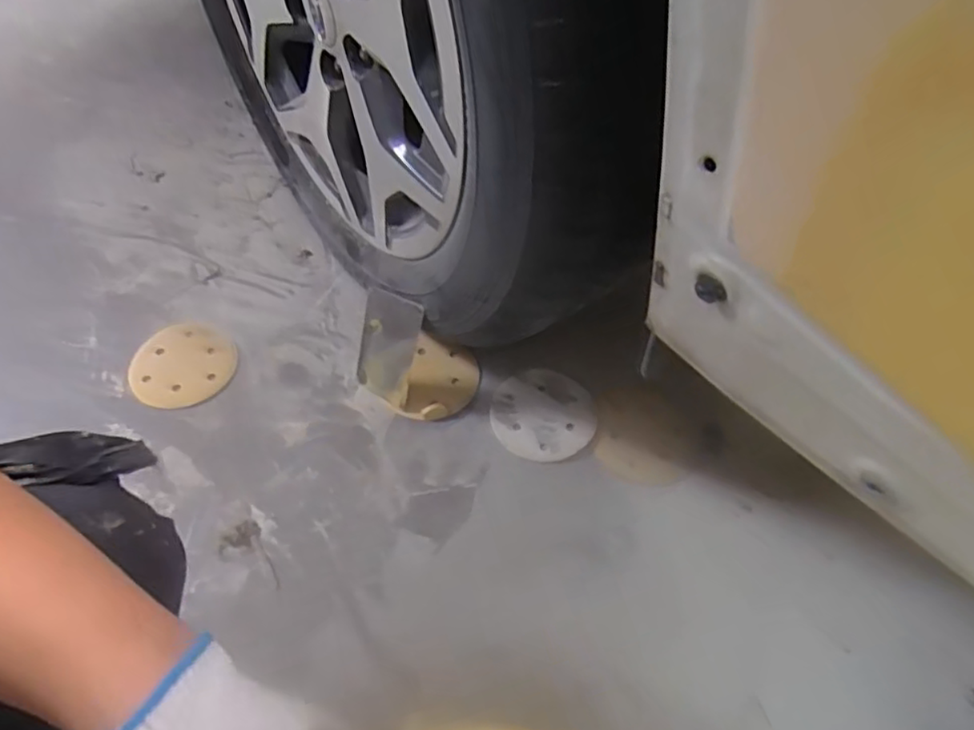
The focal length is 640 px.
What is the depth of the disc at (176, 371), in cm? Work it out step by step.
Edge pixels: (127, 367), (237, 367)
True span ≈ 12.8 cm
Apparent span = 237 − 127 = 110 px
Depth = focal length × true span ÷ apparent span = 640 × 12.8 ÷ 110 = 74.5 cm
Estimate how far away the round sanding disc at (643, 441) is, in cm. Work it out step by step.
Edge pixels: (644, 387), (644, 484)
True span ≈ 10.9 cm
Apparent span = 484 − 387 = 97 px
Depth = focal length × true span ÷ apparent span = 640 × 10.9 ÷ 97 = 71.9 cm
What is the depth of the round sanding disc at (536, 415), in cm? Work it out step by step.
Edge pixels: (489, 416), (597, 416)
True span ≈ 12.2 cm
Apparent span = 597 − 489 = 108 px
Depth = focal length × true span ÷ apparent span = 640 × 12.2 ÷ 108 = 72.3 cm
